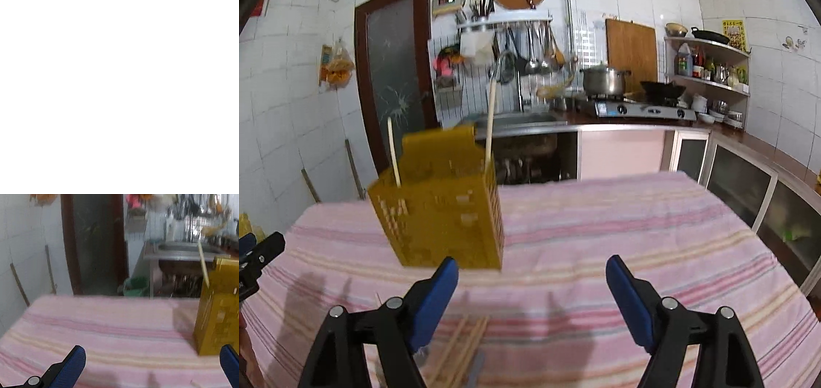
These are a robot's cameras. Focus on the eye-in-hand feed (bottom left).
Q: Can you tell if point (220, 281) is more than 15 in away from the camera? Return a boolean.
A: false
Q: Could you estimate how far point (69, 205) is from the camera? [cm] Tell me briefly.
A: The distance between the lens and point (69, 205) is 141.4 cm.
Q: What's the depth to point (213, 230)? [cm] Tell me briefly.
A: The distance between the lens and point (213, 230) is 122.9 cm.
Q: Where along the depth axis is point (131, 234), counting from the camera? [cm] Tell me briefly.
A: The distance between the lens and point (131, 234) is 143.8 cm.
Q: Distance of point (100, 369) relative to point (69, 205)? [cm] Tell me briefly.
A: The Euclidean distance from point (69, 205) to point (100, 369) measures 158.4 cm.
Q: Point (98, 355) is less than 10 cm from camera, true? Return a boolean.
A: false
